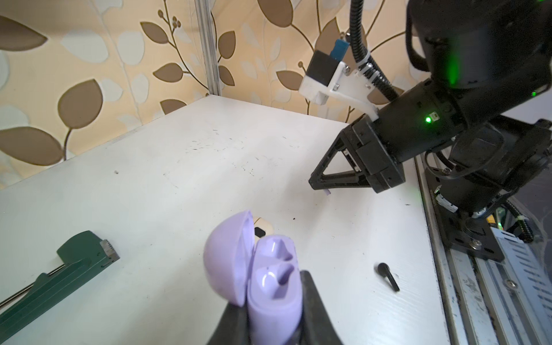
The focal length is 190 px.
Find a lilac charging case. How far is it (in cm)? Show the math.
Pixel: (271, 272)
Edges: (228, 301), (295, 252)
Span in pixels = √((295 − 228)² + (301 − 252)²) = 83 px
True span ≈ 3.1 cm
Depth = focal length × true span ÷ span in pixels = 190 × 3.1 ÷ 83 = 7.1 cm
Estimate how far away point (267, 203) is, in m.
0.33
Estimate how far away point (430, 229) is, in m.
0.31
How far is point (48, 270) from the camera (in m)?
0.24
